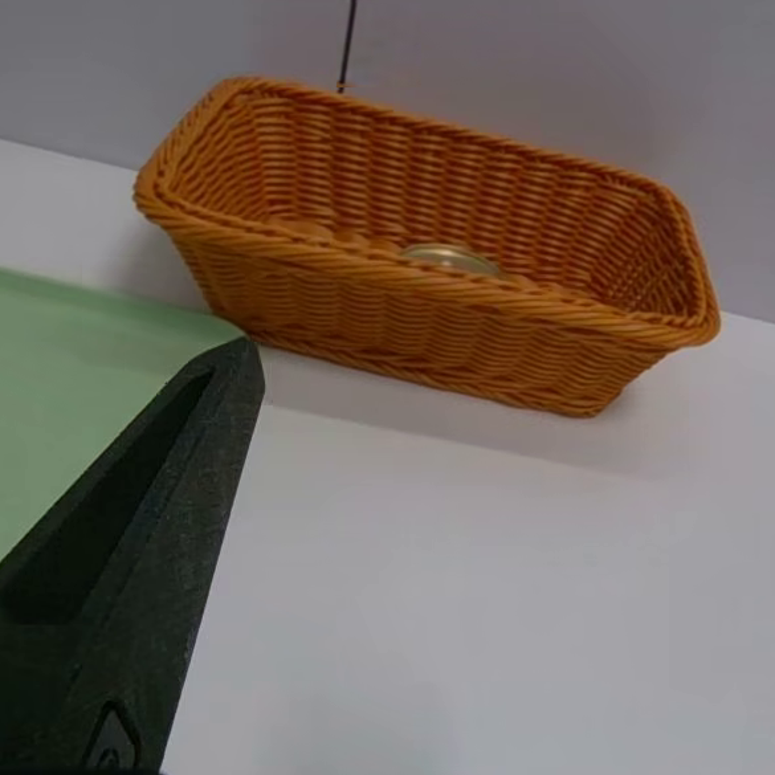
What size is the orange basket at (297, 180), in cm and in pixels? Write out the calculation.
Real span ≈ 28.8 cm
Edges: (139, 175), (716, 330)
Span in the image = √((716 − 139)² + (330 − 175)²) = 597 px
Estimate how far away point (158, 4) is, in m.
0.514
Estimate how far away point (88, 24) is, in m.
0.523
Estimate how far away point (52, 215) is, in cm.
51.4
